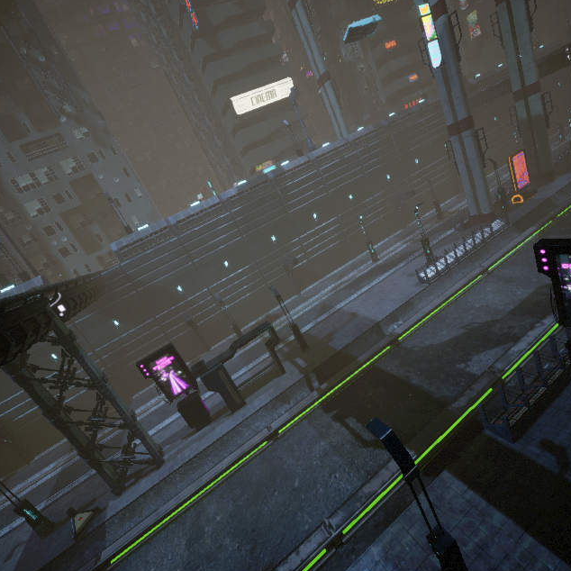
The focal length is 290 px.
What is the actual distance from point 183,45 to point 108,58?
2625cm

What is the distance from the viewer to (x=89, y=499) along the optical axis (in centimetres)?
1776

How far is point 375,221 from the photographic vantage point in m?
38.1

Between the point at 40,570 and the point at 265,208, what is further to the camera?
the point at 265,208

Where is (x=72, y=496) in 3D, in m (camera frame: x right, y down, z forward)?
(-13.85, 13.75, 18.75)

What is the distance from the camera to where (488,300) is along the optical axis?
1983 centimetres

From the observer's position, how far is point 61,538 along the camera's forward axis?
15.9m

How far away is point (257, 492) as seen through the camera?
14380mm

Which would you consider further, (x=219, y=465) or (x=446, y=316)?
(x=446, y=316)

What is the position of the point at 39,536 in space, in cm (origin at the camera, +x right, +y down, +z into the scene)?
(-1399, 1426, 1637)

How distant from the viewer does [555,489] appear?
28.6 ft

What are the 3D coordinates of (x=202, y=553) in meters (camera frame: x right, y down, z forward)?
(-3.71, 11.94, 12.83)

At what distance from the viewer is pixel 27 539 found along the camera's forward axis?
17.0 m

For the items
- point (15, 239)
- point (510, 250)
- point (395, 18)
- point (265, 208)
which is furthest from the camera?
point (395, 18)

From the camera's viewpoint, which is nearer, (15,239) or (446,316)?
(446,316)

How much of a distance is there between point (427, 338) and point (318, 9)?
53.6 meters

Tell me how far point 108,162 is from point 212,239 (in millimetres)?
20832

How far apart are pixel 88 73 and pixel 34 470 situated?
2688 inches

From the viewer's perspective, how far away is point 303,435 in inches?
642

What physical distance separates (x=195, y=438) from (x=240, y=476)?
14.5 feet

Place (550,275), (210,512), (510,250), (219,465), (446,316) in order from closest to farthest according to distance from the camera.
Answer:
1. (550,275)
2. (210,512)
3. (219,465)
4. (446,316)
5. (510,250)

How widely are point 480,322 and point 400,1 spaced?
57.2m

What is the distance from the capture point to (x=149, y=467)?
17967 millimetres
